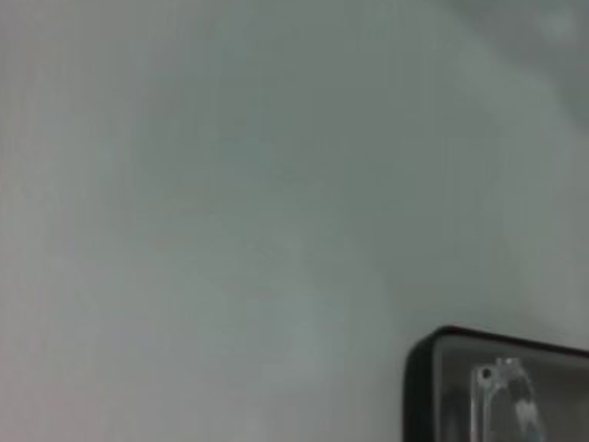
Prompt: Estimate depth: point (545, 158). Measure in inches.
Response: 12.1 inches

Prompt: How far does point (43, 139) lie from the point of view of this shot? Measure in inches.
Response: 10.3 inches

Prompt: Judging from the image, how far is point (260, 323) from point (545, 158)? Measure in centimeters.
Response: 11.7 centimeters

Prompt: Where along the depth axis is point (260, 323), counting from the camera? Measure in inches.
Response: 10.1 inches

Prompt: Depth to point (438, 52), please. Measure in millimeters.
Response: 311 millimeters

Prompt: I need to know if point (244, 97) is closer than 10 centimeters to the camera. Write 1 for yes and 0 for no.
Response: 0

